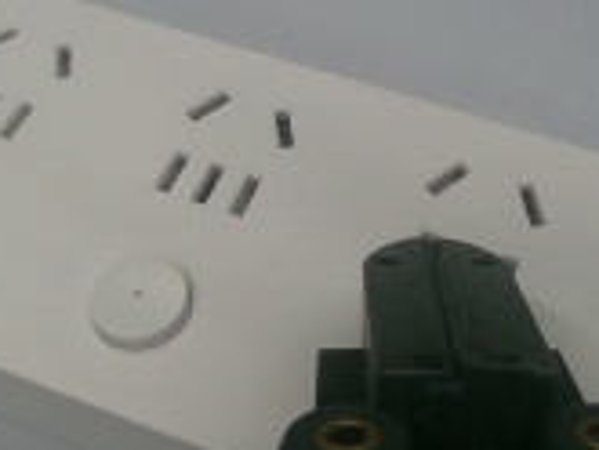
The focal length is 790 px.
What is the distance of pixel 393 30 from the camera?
7.29 inches

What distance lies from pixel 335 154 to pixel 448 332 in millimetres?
54

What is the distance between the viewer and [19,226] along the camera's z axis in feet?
0.402

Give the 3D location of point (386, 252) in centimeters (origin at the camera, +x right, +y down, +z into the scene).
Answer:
(1.2, 0.4, 11.0)

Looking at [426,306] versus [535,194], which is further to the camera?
[535,194]

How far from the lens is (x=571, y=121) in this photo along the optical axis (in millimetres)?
169

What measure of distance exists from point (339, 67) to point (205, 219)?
0.236ft

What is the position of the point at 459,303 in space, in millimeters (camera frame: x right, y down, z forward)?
(17, 8, 83)

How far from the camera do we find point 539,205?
0.120m

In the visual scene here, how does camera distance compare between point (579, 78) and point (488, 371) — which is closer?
point (488, 371)

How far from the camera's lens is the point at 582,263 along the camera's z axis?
0.114 metres

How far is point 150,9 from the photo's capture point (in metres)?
0.191

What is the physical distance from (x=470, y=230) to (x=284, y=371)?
0.116 ft

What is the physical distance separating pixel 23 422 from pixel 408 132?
80 millimetres

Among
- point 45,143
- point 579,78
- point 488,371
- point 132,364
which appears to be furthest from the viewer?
point 579,78

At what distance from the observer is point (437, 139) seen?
127mm

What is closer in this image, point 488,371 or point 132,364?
point 488,371

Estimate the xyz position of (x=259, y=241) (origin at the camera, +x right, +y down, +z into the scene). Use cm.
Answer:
(-0.6, 0.3, 11.9)

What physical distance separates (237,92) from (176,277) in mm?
36

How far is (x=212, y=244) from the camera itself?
119mm

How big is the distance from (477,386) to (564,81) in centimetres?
12.1

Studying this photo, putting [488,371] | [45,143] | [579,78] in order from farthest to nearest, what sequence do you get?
[579,78] > [45,143] > [488,371]

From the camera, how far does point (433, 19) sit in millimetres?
187
